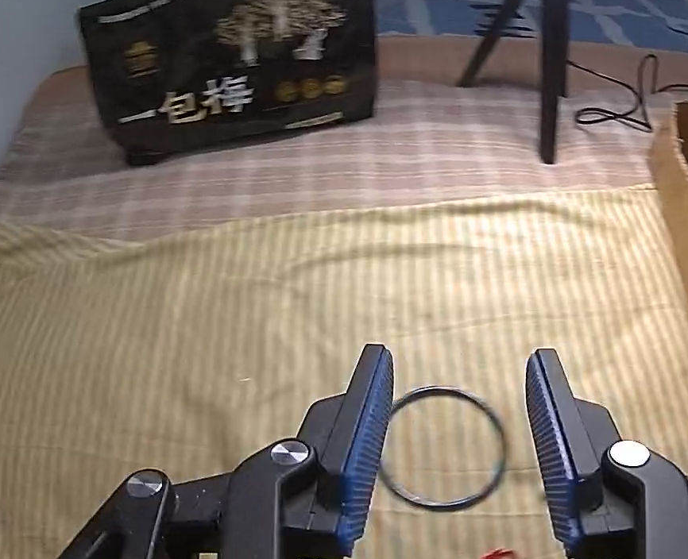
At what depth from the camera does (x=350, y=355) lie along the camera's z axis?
28.1 centimetres

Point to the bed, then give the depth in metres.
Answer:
(137,340), 0.290 metres

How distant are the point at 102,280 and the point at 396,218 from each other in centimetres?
21.4

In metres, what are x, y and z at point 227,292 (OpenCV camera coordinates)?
(-0.075, 0.009, 0.308)

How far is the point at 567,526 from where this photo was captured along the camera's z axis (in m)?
0.063

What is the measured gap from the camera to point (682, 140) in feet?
1.100

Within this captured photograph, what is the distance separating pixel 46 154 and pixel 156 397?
29.9 centimetres

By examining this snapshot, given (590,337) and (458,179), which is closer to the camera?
(590,337)

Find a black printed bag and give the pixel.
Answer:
(232, 54)

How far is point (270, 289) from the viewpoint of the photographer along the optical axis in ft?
1.009

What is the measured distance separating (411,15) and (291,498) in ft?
2.024

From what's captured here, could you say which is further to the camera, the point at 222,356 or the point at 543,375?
the point at 222,356

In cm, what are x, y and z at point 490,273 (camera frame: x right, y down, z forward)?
(9.3, -0.3, 30.3)

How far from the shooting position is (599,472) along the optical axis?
0.220 feet

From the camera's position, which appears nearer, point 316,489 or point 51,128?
point 316,489

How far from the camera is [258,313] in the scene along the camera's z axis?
11.74 inches

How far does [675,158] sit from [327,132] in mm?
278

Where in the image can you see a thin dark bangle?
(446, 447)

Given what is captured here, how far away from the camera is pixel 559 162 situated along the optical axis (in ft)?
1.200

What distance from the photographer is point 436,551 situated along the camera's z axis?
0.698ft
